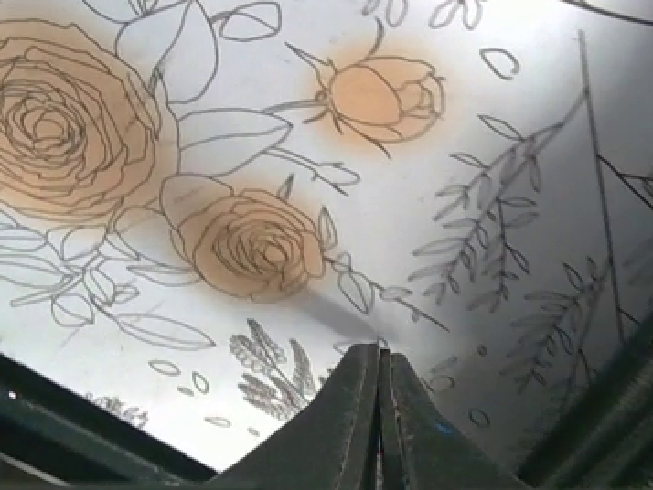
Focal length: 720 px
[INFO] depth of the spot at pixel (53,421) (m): 0.177
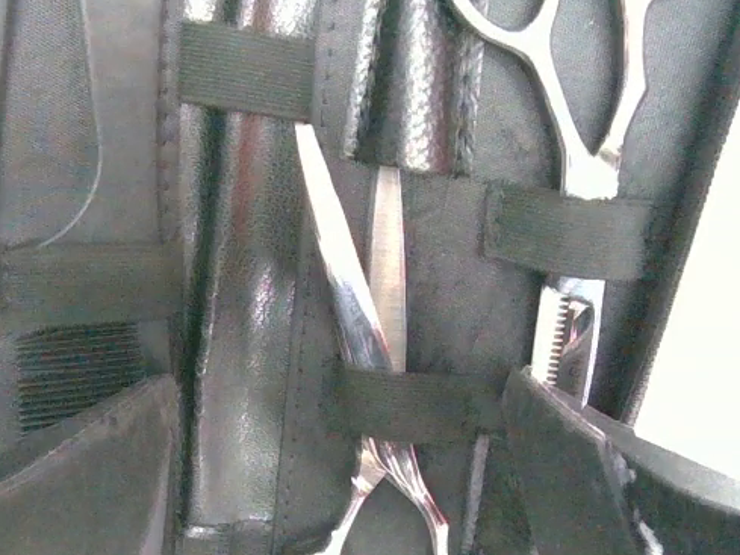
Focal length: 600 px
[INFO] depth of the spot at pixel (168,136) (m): 0.138
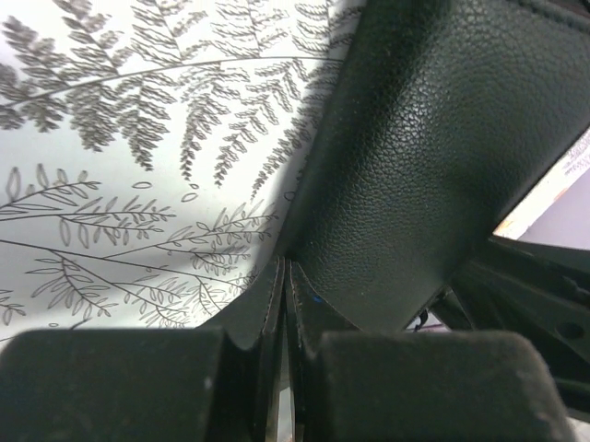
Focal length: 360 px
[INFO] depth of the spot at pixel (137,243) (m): 0.115
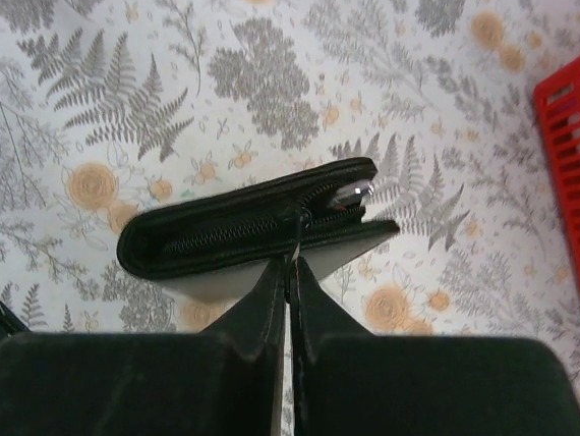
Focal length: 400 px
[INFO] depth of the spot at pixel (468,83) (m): 0.414
